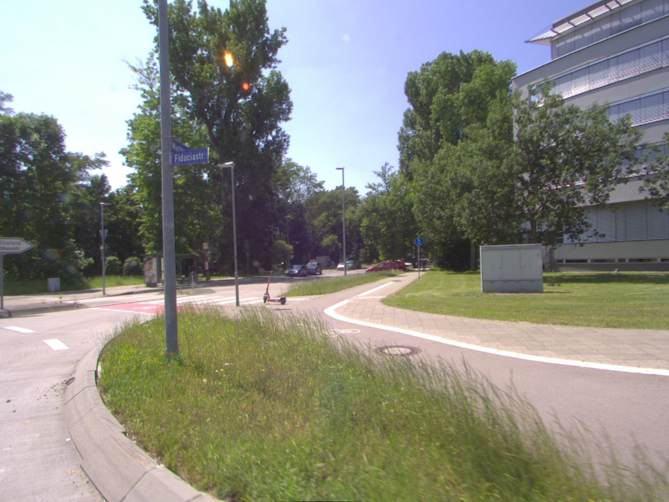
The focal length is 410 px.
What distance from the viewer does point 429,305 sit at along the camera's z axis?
1253cm

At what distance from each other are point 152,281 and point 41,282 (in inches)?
273

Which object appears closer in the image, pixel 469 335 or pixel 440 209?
pixel 469 335

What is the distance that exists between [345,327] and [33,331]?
7.38 metres

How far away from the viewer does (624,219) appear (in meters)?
29.8

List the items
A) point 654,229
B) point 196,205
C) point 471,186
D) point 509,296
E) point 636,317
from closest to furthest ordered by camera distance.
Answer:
point 636,317 < point 509,296 < point 471,186 < point 654,229 < point 196,205

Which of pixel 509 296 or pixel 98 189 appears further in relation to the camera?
pixel 98 189

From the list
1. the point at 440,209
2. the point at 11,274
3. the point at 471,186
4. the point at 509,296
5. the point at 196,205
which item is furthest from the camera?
the point at 196,205

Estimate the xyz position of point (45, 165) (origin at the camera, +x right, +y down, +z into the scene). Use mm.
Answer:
(-20085, -5688, 27899)

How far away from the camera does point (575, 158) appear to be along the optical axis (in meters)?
22.4

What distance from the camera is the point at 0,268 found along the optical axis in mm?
30636

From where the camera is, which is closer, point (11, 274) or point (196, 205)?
point (11, 274)

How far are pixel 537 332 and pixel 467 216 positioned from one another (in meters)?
17.7

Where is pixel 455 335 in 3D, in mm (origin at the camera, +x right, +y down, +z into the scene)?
(2273, 1536, 7794)

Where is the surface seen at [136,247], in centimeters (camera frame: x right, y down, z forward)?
(-2551, -39, 5193)

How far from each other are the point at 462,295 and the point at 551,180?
14269mm

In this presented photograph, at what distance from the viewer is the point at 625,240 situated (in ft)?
97.7

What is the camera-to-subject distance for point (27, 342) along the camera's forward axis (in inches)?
317

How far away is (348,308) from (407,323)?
3.73 meters

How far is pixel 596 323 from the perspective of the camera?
831 centimetres

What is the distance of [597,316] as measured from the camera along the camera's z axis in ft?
29.7

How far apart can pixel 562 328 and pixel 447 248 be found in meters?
40.8

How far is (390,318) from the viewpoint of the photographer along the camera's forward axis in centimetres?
1029
